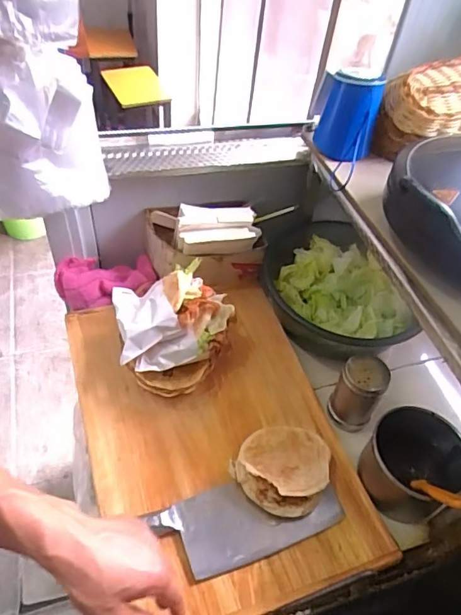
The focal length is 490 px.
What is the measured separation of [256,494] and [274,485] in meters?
0.027

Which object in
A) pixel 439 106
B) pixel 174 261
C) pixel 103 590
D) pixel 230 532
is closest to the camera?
pixel 103 590

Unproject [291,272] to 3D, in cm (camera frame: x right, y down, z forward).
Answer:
(10.2, -5.8, 80.6)

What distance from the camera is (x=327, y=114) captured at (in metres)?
0.696

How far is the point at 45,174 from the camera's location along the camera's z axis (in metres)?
0.606

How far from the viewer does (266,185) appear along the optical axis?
78.4cm

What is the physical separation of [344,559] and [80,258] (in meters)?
0.569

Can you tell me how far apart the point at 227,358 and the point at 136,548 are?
12.34 inches

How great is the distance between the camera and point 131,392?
26.54 inches

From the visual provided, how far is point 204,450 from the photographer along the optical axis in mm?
631

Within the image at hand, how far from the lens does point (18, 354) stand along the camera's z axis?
5.076 feet

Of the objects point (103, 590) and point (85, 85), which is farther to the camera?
point (85, 85)

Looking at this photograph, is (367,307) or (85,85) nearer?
(85,85)

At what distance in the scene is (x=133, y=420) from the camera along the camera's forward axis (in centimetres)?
65.2

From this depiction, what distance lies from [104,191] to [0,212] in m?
0.137

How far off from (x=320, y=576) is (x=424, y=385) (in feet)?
1.144

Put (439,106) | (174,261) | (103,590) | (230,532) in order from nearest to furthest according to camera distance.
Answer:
(103,590), (230,532), (439,106), (174,261)

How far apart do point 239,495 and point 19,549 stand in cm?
27.1

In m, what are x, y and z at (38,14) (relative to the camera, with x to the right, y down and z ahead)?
(-0.188, -0.287, 0.475)

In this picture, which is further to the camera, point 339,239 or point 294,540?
point 339,239

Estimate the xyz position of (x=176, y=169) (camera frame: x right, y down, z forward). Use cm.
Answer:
(-8.2, -20.7, 73.0)

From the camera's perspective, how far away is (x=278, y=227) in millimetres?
797

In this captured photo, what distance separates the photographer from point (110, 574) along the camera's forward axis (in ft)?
1.325
